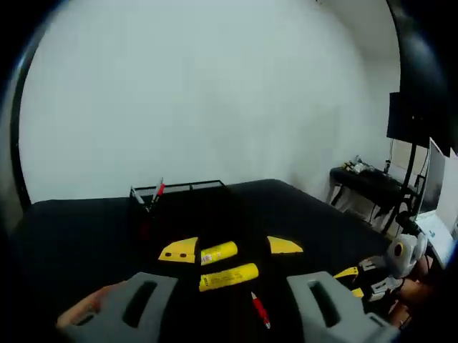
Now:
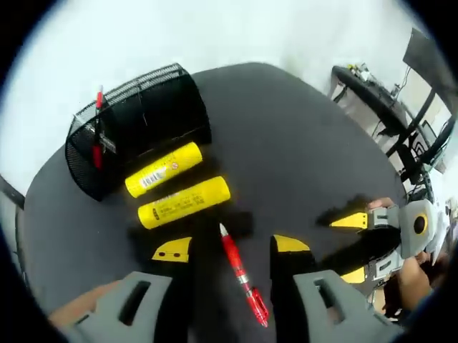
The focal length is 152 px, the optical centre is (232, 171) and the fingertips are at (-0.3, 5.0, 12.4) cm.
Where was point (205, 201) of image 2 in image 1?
[242, 277]
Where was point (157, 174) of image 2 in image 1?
[208, 257]
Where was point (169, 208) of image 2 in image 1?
[217, 279]
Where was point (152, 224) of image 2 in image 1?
[203, 288]
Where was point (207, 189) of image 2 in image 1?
[243, 270]
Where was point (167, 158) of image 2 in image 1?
[214, 248]
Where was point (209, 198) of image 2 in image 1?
[245, 275]
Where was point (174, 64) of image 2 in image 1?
[217, 181]
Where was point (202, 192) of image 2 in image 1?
[240, 271]
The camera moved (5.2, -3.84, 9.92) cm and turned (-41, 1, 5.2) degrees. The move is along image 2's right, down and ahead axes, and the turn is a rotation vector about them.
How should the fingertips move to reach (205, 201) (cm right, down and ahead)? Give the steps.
Same point in image 1: (242, 277)
Lens distortion: too large to triangulate
Estimated depth ≈ 16.4 cm
Right of the camera ≈ -3.1 cm
Down from the camera ≈ 3.4 cm
From the fingertips = (right, down, depth) − fingertips = (-3.1, 3.4, 16.4) − (-0.3, 5.0, 12.4) = (-2.8, -1.6, 4.0) cm
Would the fingertips close on that exact spot? no
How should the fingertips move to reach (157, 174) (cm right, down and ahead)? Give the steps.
Same point in image 1: (208, 257)
Lens distortion: too large to triangulate
Estimated depth ≈ 17.6 cm
Right of the camera ≈ -9.5 cm
Down from the camera ≈ 0.5 cm
From the fingertips = (right, down, depth) − fingertips = (-9.5, 0.5, 17.6) − (-0.3, 5.0, 12.4) = (-9.2, -4.5, 5.2) cm
Would the fingertips close on that exact spot? no
